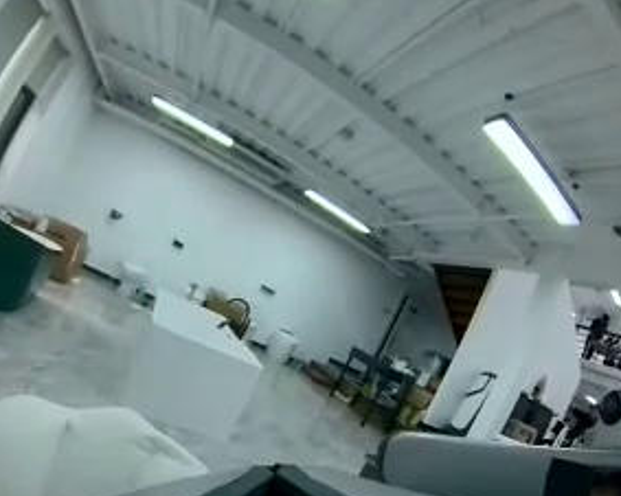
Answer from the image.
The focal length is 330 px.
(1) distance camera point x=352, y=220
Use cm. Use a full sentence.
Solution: The z-distance from the camera to point x=352, y=220 is 489 cm.
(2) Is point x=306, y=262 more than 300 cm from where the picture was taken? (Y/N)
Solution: Y
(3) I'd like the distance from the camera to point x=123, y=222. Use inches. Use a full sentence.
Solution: Point x=123, y=222 sits 181 in from the camera.
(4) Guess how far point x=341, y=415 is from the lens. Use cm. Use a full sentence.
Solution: The z-distance from the camera to point x=341, y=415 is 390 cm.
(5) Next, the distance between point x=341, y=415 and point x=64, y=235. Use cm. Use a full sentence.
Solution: Point x=341, y=415 and point x=64, y=235 sit about 404 cm from each other.
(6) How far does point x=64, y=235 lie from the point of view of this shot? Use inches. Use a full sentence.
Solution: Point x=64, y=235 sits 129 in from the camera.
